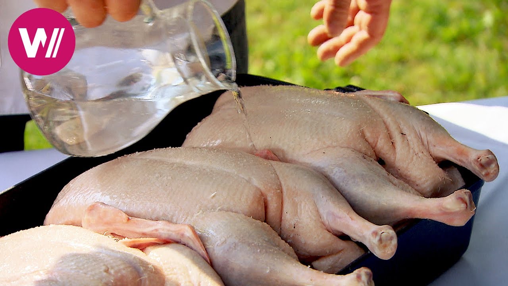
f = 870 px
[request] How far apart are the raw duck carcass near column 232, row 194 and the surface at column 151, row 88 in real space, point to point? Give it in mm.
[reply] approximately 146 mm
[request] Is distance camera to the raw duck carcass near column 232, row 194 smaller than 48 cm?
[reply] nope
